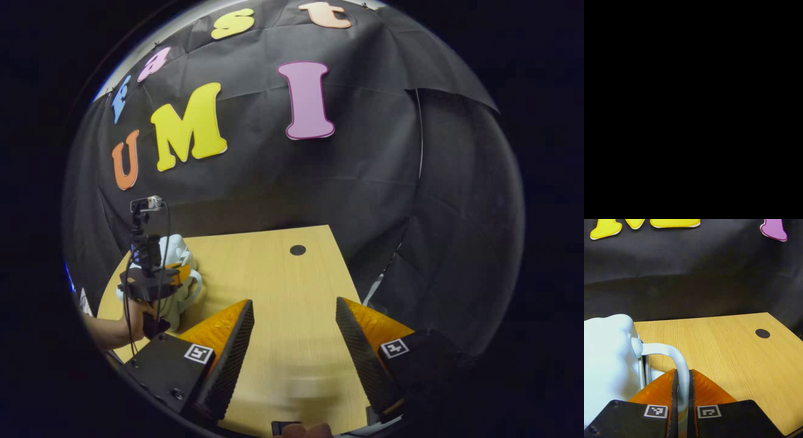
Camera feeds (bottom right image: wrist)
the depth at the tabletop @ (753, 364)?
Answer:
Around 26.8cm.
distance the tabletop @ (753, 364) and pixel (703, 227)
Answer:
~42.0cm
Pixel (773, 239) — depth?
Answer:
Pixel (773, 239) sits about 28.4cm away.
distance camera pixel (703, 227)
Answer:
It's 25.3cm away.
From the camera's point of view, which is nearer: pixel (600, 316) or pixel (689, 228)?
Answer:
Pixel (689, 228).
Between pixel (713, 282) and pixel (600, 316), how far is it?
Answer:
Best guess: 40.7cm.
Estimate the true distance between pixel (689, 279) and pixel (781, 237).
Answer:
Best guess: 40.5cm.
